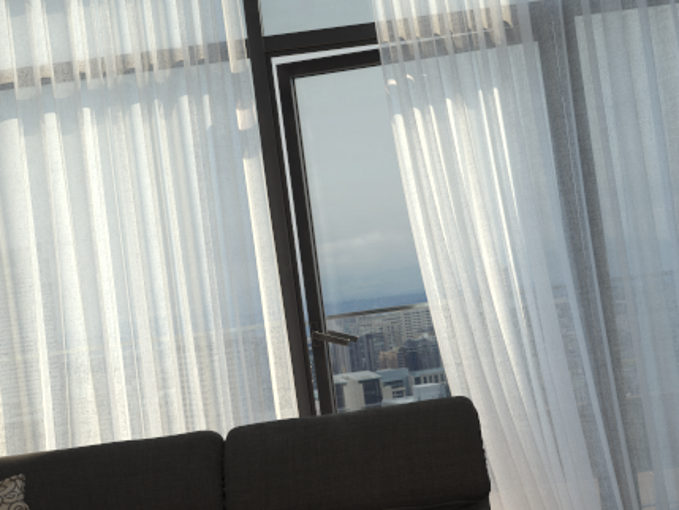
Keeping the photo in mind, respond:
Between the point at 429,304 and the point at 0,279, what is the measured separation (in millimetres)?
1542

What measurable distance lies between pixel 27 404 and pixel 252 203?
110cm

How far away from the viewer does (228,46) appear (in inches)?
201

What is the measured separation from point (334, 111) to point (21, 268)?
1347 millimetres

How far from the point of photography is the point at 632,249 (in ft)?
16.8

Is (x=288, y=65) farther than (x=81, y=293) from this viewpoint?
Yes

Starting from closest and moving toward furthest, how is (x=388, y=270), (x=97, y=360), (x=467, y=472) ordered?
1. (x=467, y=472)
2. (x=97, y=360)
3. (x=388, y=270)

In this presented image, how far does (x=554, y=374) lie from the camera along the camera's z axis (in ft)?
16.5

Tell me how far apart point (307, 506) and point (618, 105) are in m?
2.30

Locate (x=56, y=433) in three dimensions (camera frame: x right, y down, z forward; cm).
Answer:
(-101, 64, 509)

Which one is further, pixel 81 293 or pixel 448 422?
pixel 81 293

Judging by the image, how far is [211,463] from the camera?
3.51 meters

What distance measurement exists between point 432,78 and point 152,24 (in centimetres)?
104

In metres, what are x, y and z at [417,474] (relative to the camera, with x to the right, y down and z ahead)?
(0.19, 0.53, 3.41)

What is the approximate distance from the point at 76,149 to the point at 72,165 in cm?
6

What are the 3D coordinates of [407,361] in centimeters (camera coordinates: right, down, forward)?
(27, 42, 550)

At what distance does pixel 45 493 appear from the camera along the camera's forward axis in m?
3.49

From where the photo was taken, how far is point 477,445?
3452 mm

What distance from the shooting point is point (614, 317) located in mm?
5150

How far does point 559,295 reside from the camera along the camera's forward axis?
5038 millimetres

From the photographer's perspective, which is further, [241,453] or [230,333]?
[230,333]

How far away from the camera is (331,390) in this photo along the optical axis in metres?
5.54

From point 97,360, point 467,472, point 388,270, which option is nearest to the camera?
point 467,472
